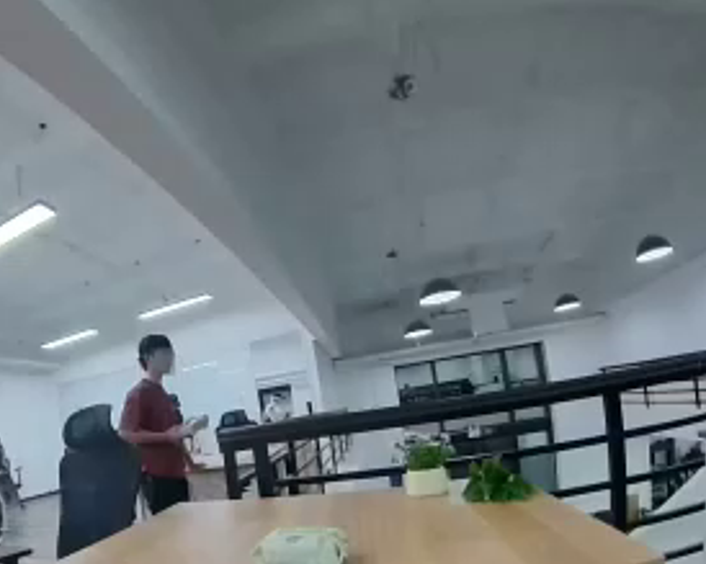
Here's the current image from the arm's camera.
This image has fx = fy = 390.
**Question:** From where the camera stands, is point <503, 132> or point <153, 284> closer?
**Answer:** point <503, 132>

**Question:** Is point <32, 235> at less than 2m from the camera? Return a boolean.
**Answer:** false

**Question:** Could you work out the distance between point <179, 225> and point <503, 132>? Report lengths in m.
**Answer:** 3.81m

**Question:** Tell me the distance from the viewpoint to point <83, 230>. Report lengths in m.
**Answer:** 4.03m

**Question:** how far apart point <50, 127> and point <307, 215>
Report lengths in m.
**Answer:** 2.92m

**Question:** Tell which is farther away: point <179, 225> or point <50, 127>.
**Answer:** point <179, 225>

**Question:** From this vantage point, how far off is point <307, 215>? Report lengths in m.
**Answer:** 4.84m

